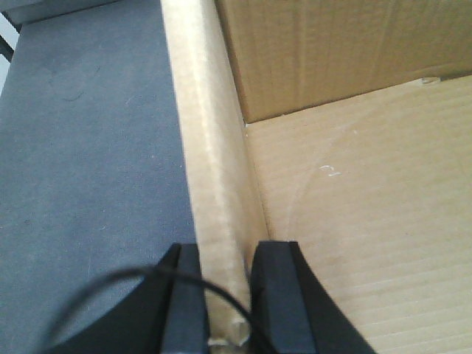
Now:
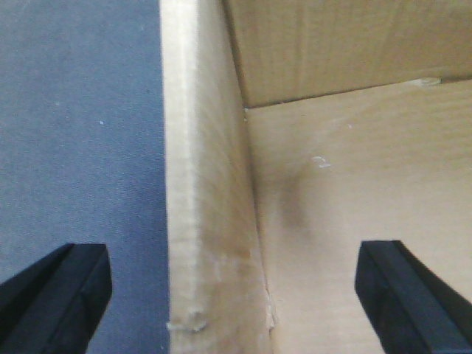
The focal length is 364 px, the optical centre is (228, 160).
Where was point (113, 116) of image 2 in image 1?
[127, 187]
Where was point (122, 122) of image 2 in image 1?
[134, 192]
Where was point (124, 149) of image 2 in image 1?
[133, 213]
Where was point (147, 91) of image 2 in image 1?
[156, 168]
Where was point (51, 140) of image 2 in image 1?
[75, 204]
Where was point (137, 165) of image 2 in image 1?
[143, 227]
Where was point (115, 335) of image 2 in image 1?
out of view
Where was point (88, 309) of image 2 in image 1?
on the gripper
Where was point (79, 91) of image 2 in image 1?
[101, 166]
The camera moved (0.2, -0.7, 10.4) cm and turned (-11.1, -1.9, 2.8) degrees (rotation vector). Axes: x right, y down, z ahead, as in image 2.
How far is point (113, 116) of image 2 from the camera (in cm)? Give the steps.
In image 1: (127, 187)
Lens distortion: small
Corrected for the turn = (127, 187) rotated by (11.1, 1.9, -2.8) degrees = (139, 121)
Shift in x = 139 - 113 = 26 px
Pixels from centre = 139 - 228 = -89 px
Depth = (focal length · move right - pixels from centre · move ahead) / shift = (364 · 0.2 - (-89) · 10.4) / 26 = (72.8 - (-925.6)) / 26 = 998.4 / 26 = 38.4 cm
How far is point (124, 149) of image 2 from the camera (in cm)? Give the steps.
In image 1: (133, 213)
Lens distortion: small
Corrected for the turn = (133, 213) rotated by (11.1, 1.9, -2.8) degrees = (148, 146)
Shift in x = 148 - 124 = 24 px
Pixels from centre = 148 - 228 = -80 px
Depth = (focal length · move right - pixels from centre · move ahead) / shift = (364 · 0.2 - (-80) · 10.4) / 24 = (72.8 - (-832)) / 24 = 904.8 / 24 = 37.7 cm
